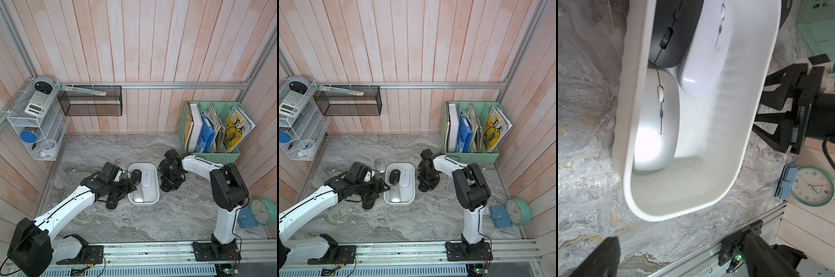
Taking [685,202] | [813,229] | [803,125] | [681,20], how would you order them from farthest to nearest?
1. [813,229]
2. [803,125]
3. [685,202]
4. [681,20]

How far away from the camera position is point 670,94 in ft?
0.588

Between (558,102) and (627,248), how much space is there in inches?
7.45

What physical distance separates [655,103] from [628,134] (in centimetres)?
6.0

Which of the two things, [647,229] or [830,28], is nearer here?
[647,229]

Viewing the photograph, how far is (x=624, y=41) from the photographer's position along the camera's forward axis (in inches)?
6.06

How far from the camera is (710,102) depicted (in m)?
0.251

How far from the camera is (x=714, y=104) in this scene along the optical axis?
253 mm

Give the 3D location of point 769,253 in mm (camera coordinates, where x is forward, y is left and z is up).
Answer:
(76, -32, -48)

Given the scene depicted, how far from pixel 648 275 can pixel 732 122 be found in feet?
0.850

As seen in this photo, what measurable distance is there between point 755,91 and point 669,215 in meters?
0.165

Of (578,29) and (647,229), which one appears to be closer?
(578,29)

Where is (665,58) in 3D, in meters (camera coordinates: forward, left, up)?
(0.168, 0.031, 0.073)

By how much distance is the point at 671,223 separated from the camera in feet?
0.871

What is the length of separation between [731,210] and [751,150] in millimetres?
137

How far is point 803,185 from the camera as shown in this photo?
0.612 metres

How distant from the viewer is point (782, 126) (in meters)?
0.240

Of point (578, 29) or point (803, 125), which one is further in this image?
point (803, 125)

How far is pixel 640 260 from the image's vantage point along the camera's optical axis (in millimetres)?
239

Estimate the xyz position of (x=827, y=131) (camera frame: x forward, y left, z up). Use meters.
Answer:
(0.217, -0.154, 0.008)

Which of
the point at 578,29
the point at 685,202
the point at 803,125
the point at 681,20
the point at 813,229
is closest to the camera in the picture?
the point at 578,29

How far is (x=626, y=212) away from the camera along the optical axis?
20.4cm

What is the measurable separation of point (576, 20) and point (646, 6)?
0.070 metres
